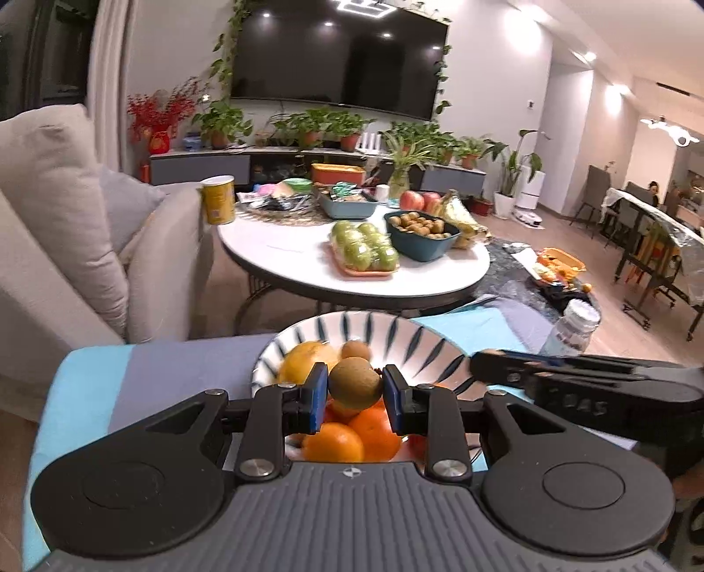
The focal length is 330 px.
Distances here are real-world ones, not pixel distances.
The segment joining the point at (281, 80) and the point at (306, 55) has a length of 27 centimetres.
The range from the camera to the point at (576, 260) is 109 centimetres.
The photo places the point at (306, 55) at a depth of 190 centimetres.
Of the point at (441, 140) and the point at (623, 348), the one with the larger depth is the point at (441, 140).
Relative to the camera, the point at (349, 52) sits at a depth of 198 centimetres.
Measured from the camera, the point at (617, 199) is 179 centimetres away.
